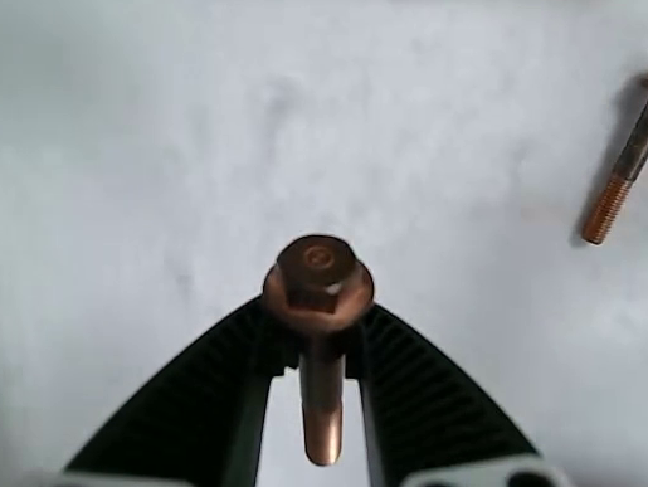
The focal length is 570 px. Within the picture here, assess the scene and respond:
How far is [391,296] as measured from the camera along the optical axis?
0.830 ft

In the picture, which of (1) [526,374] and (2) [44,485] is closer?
(2) [44,485]

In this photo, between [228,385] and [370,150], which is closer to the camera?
[228,385]

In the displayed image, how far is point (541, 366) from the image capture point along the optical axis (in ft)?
0.855

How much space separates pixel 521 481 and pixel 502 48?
0.191 metres

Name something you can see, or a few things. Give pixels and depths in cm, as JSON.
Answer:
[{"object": "held bolt", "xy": [317, 302], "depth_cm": 11.3}, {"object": "loose bolt", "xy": [637, 152], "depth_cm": 22.9}]

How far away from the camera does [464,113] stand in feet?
0.766

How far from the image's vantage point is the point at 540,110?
0.764 feet

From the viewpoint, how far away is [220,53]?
0.748ft

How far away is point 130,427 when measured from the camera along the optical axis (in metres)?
0.092

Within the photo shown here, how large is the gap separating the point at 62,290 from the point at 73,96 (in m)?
0.082

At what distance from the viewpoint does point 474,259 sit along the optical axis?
0.249m

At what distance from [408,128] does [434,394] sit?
0.511ft

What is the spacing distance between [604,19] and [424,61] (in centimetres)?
7.4

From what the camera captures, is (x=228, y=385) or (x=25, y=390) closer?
(x=228, y=385)

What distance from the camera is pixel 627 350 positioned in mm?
259

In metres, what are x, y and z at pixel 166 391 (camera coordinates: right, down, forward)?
(-0.027, 0.025, 0.100)

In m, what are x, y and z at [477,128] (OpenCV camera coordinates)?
(0.064, -0.048, 0.235)
